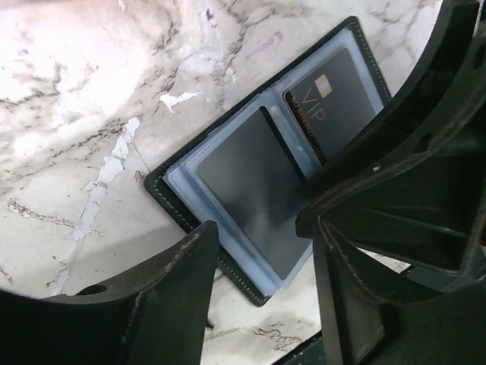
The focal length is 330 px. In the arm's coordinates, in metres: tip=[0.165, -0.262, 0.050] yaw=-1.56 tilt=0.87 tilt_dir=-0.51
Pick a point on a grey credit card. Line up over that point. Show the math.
Grey credit card: at (327, 99)
Spot straight below the gripper: (236, 213)
Offset right in the picture ≈ 0.058 m
Offset up in the picture ≈ 0.063 m
Picture right, in the arm's axes = (cos(yaw), sin(yaw)) = (cos(-1.56), sin(-1.56)) = (0.011, -1.000)
Picture up, in the arm's axes = (-sin(yaw), cos(yaw)) = (1.000, 0.011)
Move = offset right × picture right + offset up × picture up = 0.058 × (0.011, -1.000) + 0.063 × (1.000, 0.011) = (0.064, -0.057) m
Target = tip + move = (0.165, -0.262) + (0.064, -0.057) = (0.229, -0.319) m
Length of the move = √(0.064² + (-0.057)²) = 0.086 m
Already lined up (within 0.02 m)? 0.086 ≥ 0.02, so no
